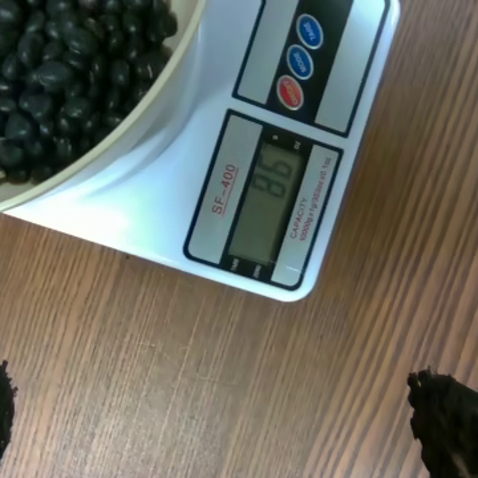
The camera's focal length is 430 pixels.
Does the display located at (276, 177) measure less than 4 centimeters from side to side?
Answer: yes
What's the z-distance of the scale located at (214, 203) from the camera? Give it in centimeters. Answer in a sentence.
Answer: The scale located at (214, 203) has a depth from the camera of 18.9 centimeters.
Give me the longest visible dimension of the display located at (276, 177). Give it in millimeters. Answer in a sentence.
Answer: The estimate for the length of the display located at (276, 177) is 52 millimeters.
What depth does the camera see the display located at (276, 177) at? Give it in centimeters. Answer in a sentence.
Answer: The display located at (276, 177) appears at a camera distance of 19.2 centimeters.
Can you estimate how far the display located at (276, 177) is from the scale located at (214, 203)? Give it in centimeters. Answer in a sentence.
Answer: The display located at (276, 177) lies at a distance from the scale located at (214, 203) of about 3.0 centimeters.
